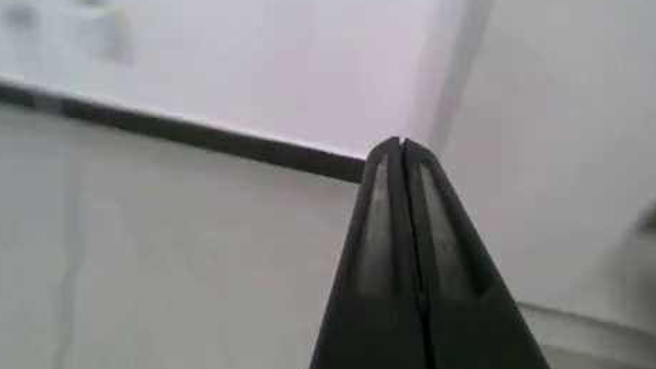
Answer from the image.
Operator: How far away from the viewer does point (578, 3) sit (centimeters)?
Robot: 29.1 centimeters
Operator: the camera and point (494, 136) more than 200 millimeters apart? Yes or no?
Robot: yes
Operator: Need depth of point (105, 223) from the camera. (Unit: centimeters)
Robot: 78.7 centimeters
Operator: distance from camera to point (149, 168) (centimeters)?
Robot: 84.5 centimeters
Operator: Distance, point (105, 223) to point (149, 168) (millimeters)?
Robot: 120 millimeters
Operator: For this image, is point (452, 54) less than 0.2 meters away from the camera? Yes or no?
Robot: no
